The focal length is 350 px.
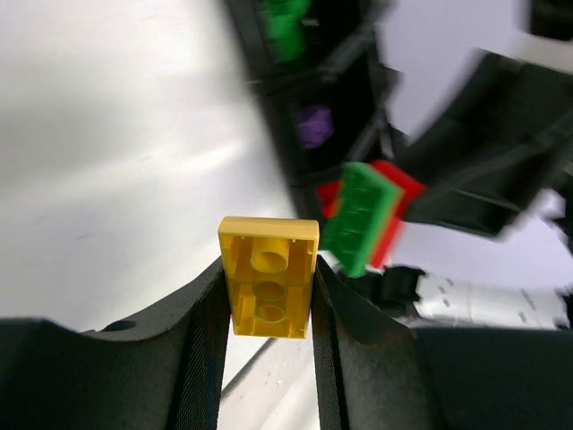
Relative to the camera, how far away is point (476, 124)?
0.768ft

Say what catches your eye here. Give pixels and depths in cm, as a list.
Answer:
- yellow brick (269, 279): 11.9 cm

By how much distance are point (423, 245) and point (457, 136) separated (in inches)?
27.55

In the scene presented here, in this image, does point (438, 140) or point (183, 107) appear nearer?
point (438, 140)

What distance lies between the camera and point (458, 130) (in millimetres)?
229

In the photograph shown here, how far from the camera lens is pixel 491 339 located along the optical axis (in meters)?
0.033

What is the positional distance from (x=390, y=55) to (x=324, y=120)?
409 mm

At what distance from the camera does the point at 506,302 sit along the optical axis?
50.4cm

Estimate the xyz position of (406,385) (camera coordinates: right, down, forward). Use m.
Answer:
(0.013, 0.018, 0.037)

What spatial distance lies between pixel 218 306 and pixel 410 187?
13.2 centimetres

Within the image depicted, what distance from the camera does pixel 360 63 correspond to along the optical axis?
46.6 cm

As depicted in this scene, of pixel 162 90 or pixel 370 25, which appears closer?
pixel 162 90

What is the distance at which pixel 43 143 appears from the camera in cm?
21.6

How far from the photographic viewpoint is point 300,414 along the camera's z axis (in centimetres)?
62.1

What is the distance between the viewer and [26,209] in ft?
0.699

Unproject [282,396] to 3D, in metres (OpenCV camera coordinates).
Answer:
(-0.004, 0.275, 0.535)

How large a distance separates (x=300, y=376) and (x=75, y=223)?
479mm

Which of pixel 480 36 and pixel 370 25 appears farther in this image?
pixel 480 36
